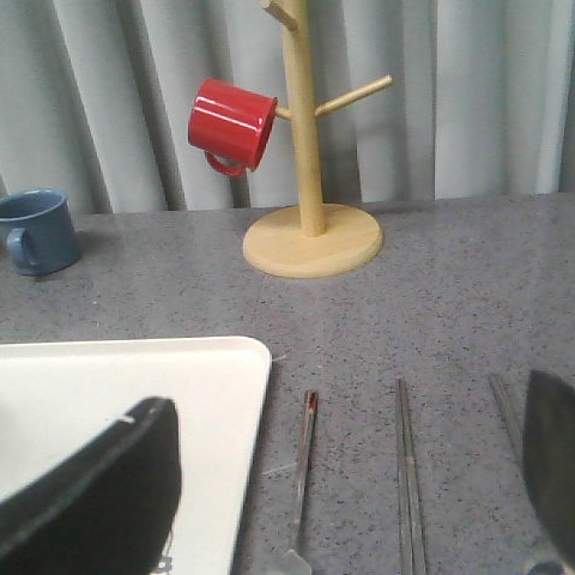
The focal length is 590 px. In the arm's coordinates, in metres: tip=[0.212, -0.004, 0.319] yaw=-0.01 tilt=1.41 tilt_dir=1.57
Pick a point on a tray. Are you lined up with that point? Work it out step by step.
Tray: pixel (40, 400)
Where the gripper would land if lowered straight down: below the image
Error right in the image ≈ -0.248 m
Error up in the image ≈ 0.247 m
Image right, in the arm's axes = (cos(yaw), sin(yaw)) = (cos(-0.01), sin(-0.01)) = (1.000, -0.010)
Image up, in the arm's axes = (-sin(yaw), cos(yaw)) = (0.010, 1.000)
Move = error right × image right + error up × image up = -0.248 × (1.000, -0.010) + 0.247 × (0.010, 1.000) = (-0.246, 0.249) m
Target = tip + move = (0.212, -0.004) + (-0.246, 0.249) = (-0.034, 0.245) m
Distance to move = √((-0.246)² + 0.249²) = 0.350 m
Lined up (within 0.02 m)? 0.350 ≥ 0.02, so no
